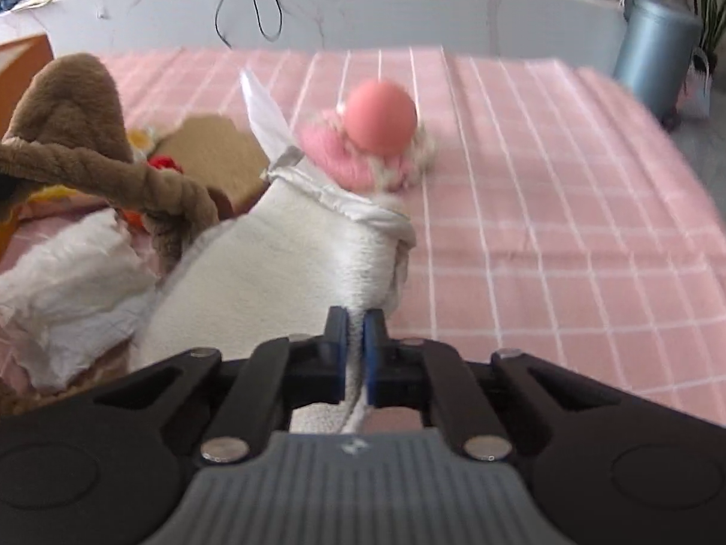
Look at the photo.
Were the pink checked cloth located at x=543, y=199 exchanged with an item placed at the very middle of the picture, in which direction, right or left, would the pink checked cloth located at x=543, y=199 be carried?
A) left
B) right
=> A)
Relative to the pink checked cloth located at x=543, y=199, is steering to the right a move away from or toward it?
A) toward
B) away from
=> A)
